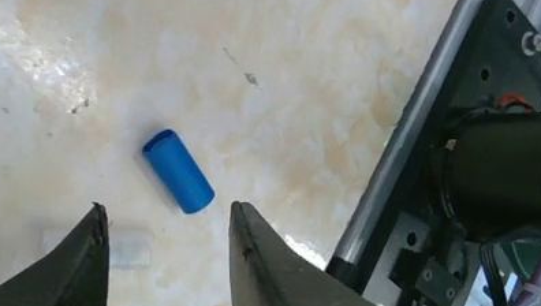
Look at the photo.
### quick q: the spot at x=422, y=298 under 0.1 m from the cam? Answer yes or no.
No.

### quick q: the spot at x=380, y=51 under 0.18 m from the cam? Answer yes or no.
No.

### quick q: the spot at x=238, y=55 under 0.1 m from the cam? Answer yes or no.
No.

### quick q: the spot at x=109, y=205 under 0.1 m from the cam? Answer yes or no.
No.

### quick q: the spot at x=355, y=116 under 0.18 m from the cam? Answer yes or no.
No.

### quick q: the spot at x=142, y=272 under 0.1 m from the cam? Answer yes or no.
No.

